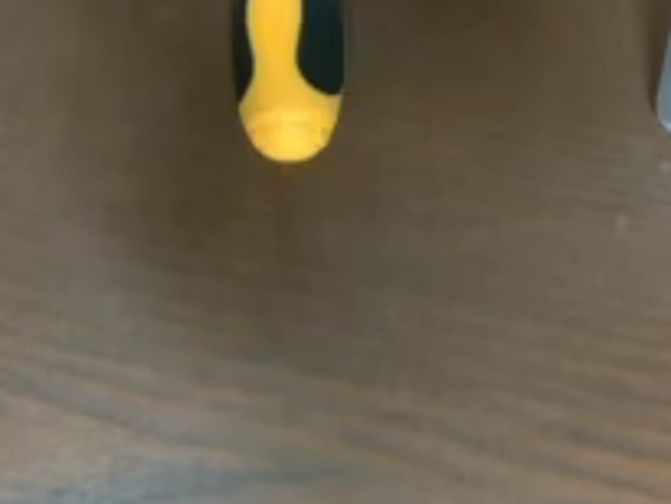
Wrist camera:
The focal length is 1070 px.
Estimate the distance that separates point x=662, y=492 and point x=204, y=184.
A: 28 cm
B: 16 cm
C: 50 cm
=> B: 16 cm
Where along the depth axis is point x=417, y=194, counting from the camera?
A: 30 cm
B: 15 cm
=> A: 30 cm
How far from the camera would you say point x=443, y=361 is?
A: 253 cm
B: 61 cm
C: 30 cm
D: 124 cm
=> C: 30 cm
Please verify whether the lens is less than 17 cm from point x=184, y=191.
A: Yes
B: No
=> B: No
Find the depth of point x=662, y=492.
A: 30 cm
B: 52 cm
=> A: 30 cm
What depth does the camera see point x=472, y=96 at?
A: 46 cm
B: 31 cm
=> B: 31 cm
